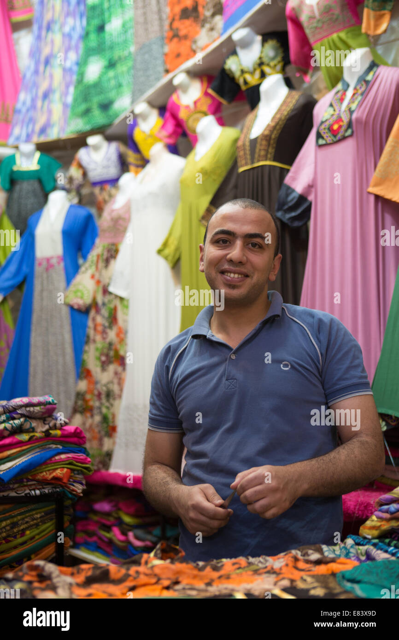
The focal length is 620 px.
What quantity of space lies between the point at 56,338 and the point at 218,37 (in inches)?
71.6

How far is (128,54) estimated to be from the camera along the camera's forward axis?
3.72 m

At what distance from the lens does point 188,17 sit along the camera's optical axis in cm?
317

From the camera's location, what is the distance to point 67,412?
3.41 meters

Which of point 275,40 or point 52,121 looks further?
point 52,121

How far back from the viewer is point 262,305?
1505 millimetres

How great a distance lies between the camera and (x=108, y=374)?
3.24 meters

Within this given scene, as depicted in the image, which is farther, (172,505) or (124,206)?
(124,206)

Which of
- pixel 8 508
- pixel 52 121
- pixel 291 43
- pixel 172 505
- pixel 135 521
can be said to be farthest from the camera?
pixel 52 121

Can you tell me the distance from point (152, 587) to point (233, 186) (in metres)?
1.89

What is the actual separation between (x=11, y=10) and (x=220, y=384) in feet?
14.9

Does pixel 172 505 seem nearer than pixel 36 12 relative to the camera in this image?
Yes

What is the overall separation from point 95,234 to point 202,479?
8.37 feet

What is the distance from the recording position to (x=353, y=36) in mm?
2135

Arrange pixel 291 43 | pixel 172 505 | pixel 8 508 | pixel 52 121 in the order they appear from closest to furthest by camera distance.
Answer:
1. pixel 172 505
2. pixel 8 508
3. pixel 291 43
4. pixel 52 121

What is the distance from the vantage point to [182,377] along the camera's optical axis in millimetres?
1451

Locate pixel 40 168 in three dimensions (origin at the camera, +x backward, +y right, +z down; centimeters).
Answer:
(-394, -102, -97)

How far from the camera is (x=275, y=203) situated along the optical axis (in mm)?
2326

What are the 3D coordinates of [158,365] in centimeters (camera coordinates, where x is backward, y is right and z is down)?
(-154, -10, 11)

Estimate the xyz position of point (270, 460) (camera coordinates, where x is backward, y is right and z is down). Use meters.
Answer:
(-1.30, 0.15, 0.30)

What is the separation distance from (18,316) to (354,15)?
8.76ft

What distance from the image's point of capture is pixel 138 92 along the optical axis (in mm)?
3475

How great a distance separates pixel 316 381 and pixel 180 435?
0.37 meters
